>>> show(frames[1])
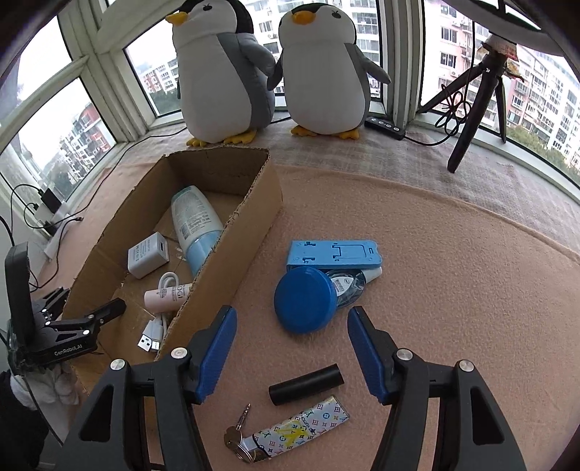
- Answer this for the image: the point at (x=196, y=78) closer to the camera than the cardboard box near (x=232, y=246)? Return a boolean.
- False
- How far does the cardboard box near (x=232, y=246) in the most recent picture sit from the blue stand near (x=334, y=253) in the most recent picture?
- 3.2 inches
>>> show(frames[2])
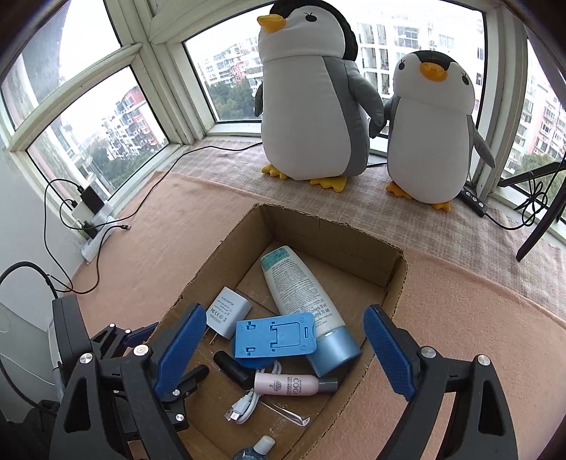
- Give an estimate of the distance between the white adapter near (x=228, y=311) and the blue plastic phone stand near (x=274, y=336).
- 2.4 inches
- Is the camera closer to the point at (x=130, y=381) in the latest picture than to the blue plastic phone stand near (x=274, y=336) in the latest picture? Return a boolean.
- True
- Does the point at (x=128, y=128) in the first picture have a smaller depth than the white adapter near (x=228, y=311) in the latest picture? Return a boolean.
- False
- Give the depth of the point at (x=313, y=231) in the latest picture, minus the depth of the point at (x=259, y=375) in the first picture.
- 2.7 inches
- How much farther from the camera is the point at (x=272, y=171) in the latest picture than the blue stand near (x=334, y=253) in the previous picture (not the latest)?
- 7.2 inches
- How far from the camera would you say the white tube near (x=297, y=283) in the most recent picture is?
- 8.0 inches
